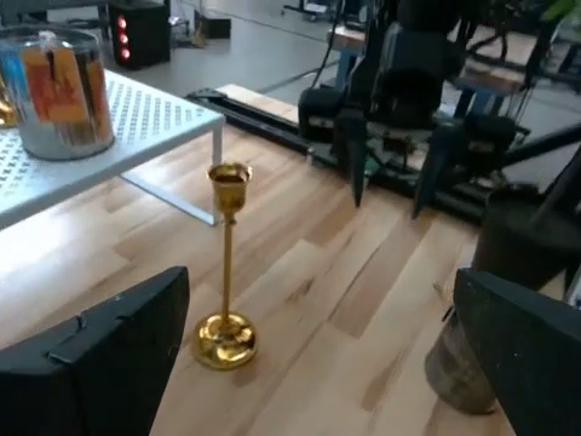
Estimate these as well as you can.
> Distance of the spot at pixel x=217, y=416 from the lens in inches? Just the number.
13.0
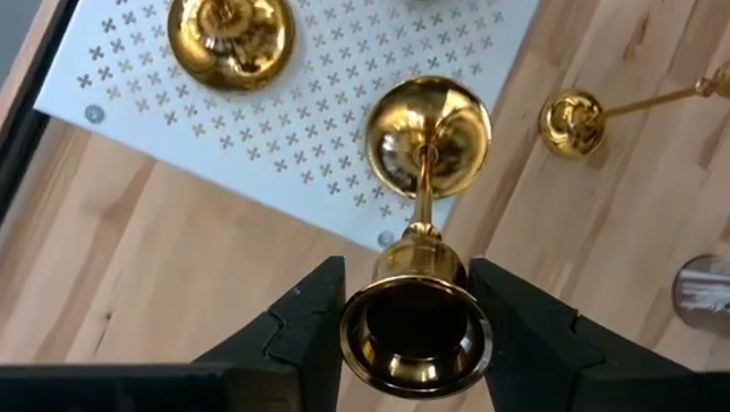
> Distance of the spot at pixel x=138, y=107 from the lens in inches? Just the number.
9.1
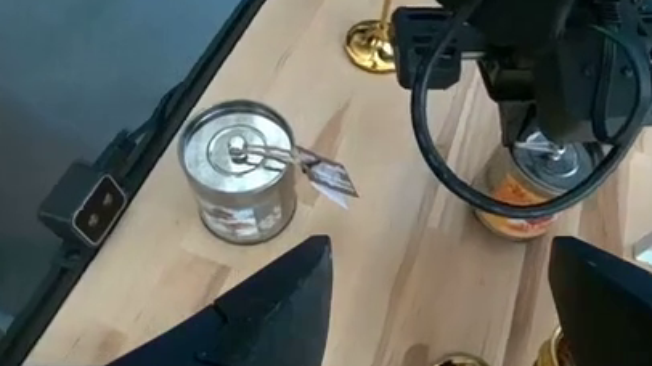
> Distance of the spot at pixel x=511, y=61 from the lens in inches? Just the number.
11.0
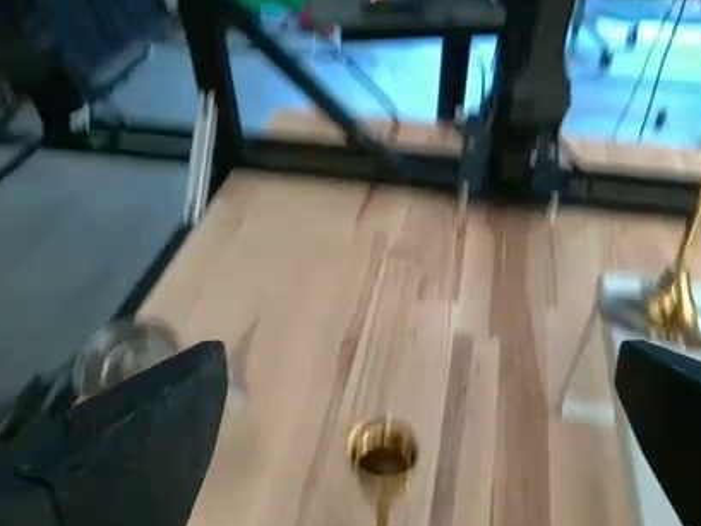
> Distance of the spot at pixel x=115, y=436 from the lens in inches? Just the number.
2.7
